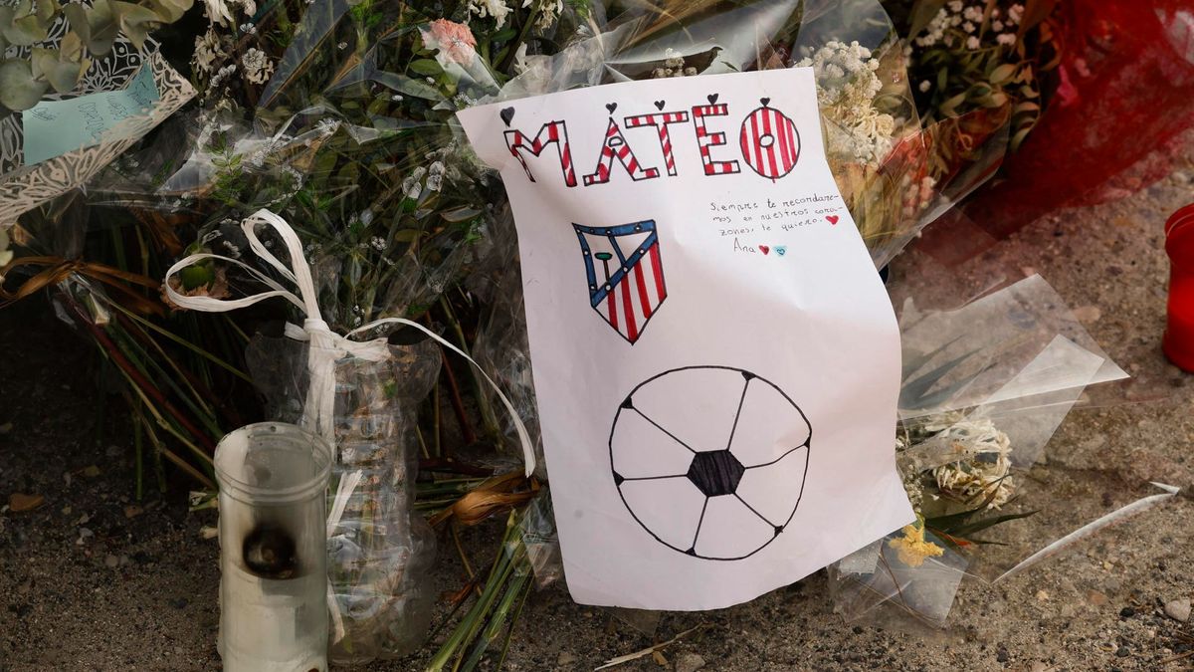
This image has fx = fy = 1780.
<question>Okay, and how long is the glass candle jar?
A. 291mm
B. 130mm
C. 194mm
D. 436mm</question>
<answer>B.</answer>
<question>Okay, and how long is the white paper note?
A. 283mm
B. 178mm</question>
<answer>A.</answer>
<question>Before I do anything, I need to know how wide the white paper note is.
A. 563mm
B. 330mm
C. 113mm
D. 194mm</question>
<answer>D.</answer>
<question>What is the true 3D distance from the plastic sheet near <971, 438> to the glass candle jar near <273, 549>?
A. 72mm
B. 130mm
C. 419mm
D. 233mm</question>
<answer>C.</answer>
<question>How wide must the gripper open to fit around the glass candle jar?
A. 55mm
B. 118mm</question>
<answer>A.</answer>
<question>What distance separates the plastic sheet near <971, 438> from the camera?
A. 1059mm
B. 589mm</question>
<answer>A.</answer>
